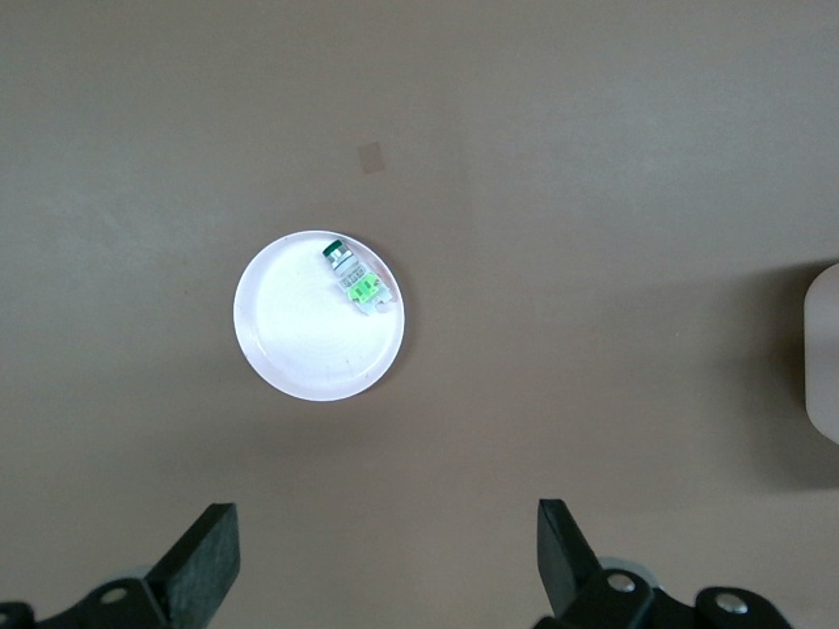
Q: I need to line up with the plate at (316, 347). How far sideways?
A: 10.9 centimeters to the left.
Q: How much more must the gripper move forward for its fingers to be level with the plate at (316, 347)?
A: 40.1 centimeters.
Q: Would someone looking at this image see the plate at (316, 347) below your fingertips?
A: No.
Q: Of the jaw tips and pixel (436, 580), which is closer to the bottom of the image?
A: Pixel (436, 580).
